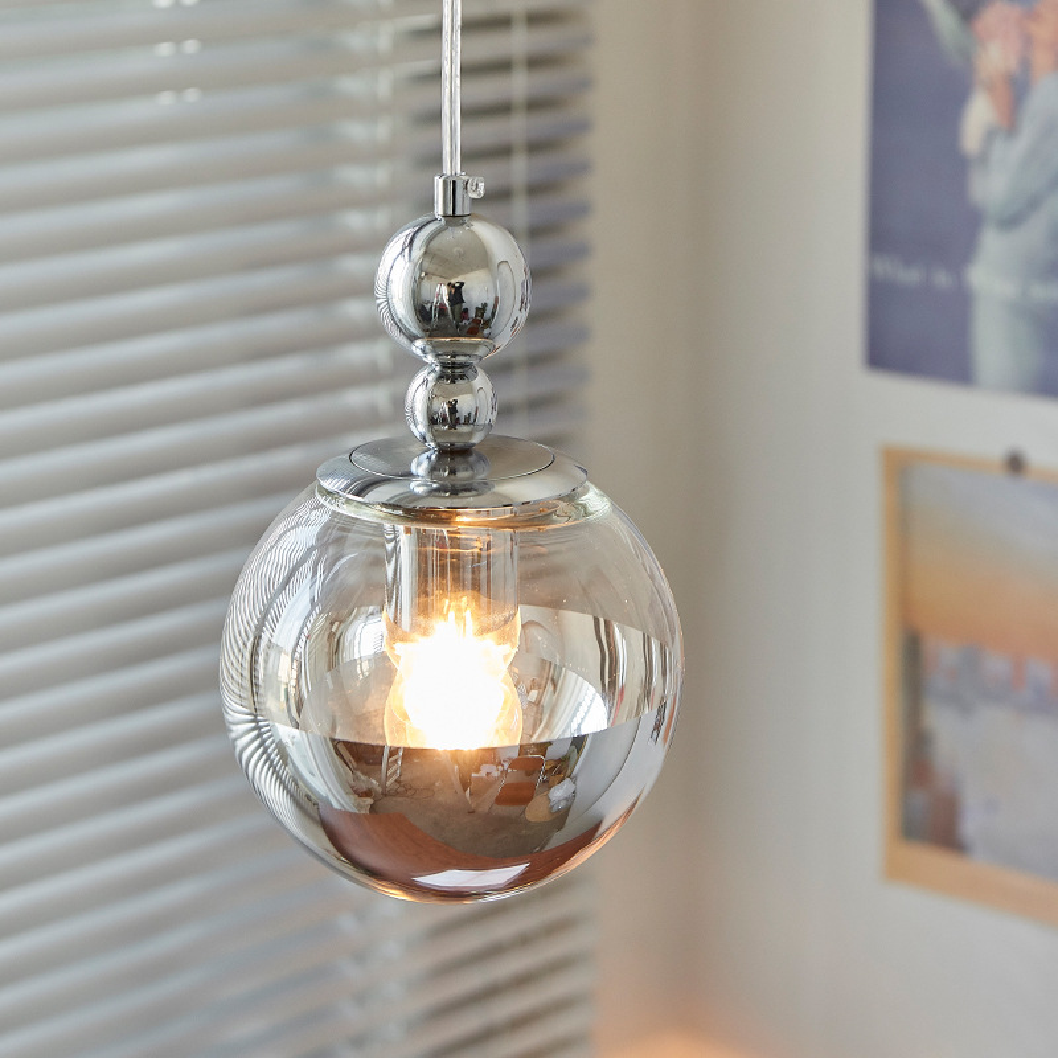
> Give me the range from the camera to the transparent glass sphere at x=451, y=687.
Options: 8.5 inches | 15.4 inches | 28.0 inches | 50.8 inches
28.0 inches
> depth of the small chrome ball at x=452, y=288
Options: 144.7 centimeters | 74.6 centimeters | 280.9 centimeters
74.6 centimeters
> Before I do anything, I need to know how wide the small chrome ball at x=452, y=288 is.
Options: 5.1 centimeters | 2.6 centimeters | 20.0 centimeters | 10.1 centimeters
5.1 centimeters
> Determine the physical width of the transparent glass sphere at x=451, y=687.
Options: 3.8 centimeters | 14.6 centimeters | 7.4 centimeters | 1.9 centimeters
14.6 centimeters
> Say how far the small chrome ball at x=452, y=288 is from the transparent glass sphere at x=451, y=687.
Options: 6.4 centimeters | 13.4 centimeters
13.4 centimeters
